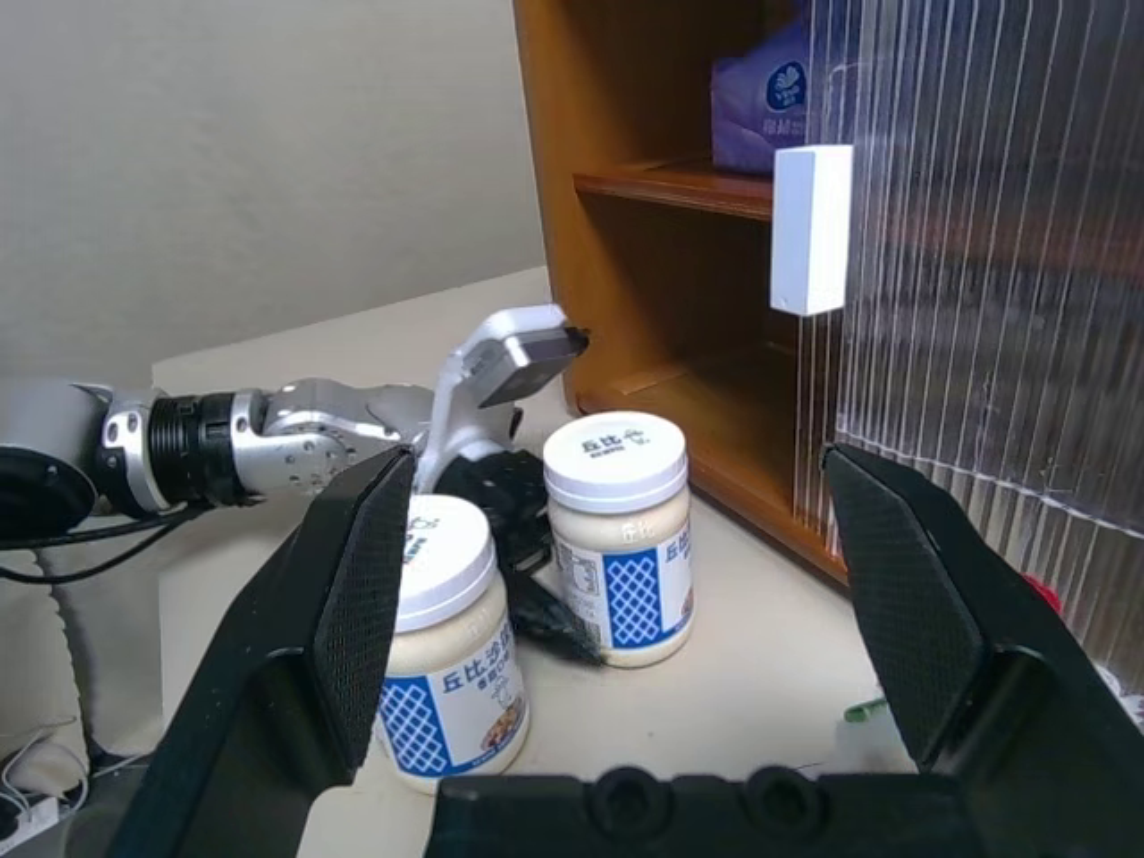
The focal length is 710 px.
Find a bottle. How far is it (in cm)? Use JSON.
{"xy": [617, 463], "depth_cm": 25.9}
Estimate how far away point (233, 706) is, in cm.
6.2
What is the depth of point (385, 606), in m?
0.092
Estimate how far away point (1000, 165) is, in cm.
19.6
